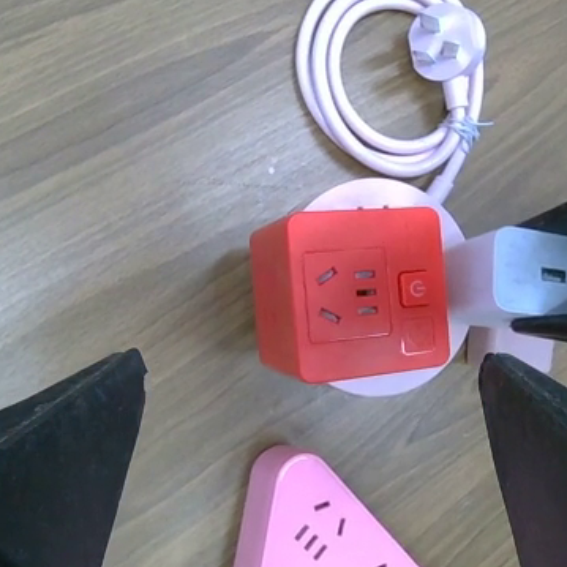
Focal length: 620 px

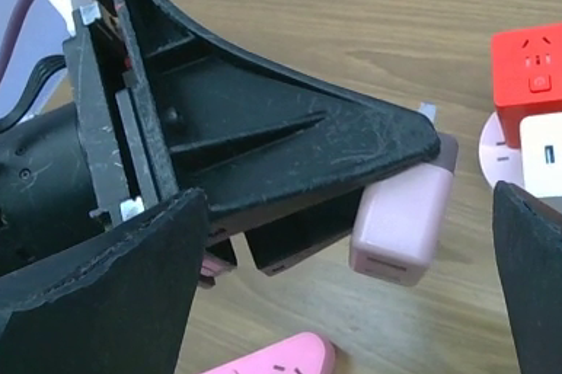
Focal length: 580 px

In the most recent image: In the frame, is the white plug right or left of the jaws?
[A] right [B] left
[A] right
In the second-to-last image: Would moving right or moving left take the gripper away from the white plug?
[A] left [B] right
[A] left
